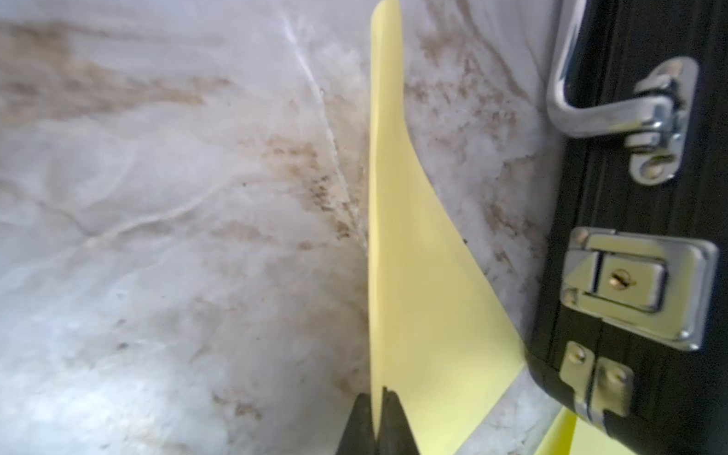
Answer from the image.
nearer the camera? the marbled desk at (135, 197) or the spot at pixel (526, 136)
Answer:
The marbled desk at (135, 197) sits closer.
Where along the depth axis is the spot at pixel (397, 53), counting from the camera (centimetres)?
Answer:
The depth is 10.0 centimetres.
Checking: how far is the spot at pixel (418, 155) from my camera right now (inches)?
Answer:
The depth is 4.2 inches.
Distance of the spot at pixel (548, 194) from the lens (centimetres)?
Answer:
Somewhere near 12.9 centimetres.
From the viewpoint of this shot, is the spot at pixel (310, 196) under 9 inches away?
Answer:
Yes
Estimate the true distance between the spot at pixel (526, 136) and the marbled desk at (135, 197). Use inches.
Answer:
Looks like 5.2 inches.
